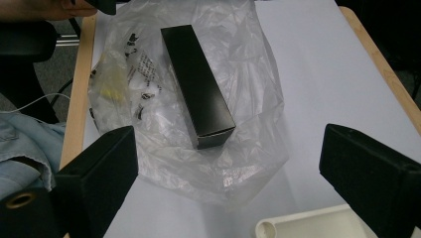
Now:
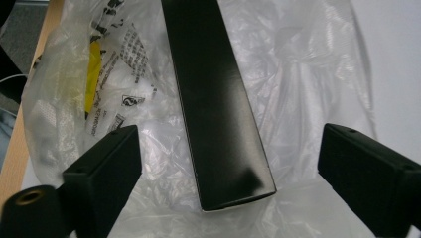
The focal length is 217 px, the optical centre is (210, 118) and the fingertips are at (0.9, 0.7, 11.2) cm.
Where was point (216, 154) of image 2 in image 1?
[202, 110]
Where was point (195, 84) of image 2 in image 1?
[187, 77]
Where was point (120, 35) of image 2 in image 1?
[137, 57]
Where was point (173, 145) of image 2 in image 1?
[175, 120]
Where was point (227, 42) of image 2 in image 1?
[204, 57]
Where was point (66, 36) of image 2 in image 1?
[110, 58]
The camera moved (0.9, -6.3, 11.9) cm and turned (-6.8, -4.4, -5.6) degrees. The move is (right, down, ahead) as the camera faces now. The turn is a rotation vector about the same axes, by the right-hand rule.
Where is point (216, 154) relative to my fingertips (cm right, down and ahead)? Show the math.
In image 1: (202, 110)
Lens distortion: small
Without the rotation = (202, 110) rotated by (6.8, 4.4, 5.6) degrees = (221, 84)
Shift in y = 84 - 154 = -70 px
Pixels from centre = 84 - 118 = -34 px
Depth = (focal length * move down - pixels from centre * move ahead) / shift = (217 * (-6.3) - (-34) * 11.9) / (-70) = (-1367.1 - (-404.6)) / (-70) = -962.5 / (-70) = 13.8 cm
Right of the camera = (x - centre x) * depth / focal length = (216 - 210) * 13.8 / 217 = 0.4 cm
Down from the camera = (y - centre y) * depth / focal length = (154 - 118) * 13.8 / 217 = 2.3 cm
Offset = (right, down, depth) - fingertips = (0.4, 2.3, 13.8) - (0.9, 0.7, 11.2) = (-0.5, 1.6, 2.6) cm
Is that point where the fingertips would close? no
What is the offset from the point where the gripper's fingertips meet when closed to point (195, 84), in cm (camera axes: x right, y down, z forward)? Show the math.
In image 1: (187, 77)
Lens distortion: small, but the shift is too small to rely on once the turn is undone
Depth ~ 15.2 cm
Right of the camera = (x - centre x) * depth / focal length = (195 - 210) * 15.2 / 217 = -1.1 cm
Down from the camera = (y - centre y) * depth / focal length = (84 - 118) * 15.2 / 217 = -2.4 cm
Offset = (right, down, depth) - fingertips = (-1.1, -2.4, 15.2) - (0.9, 0.7, 11.2) = (-2.0, -3.1, 4.0) cm
Is that point where the fingertips would close? no
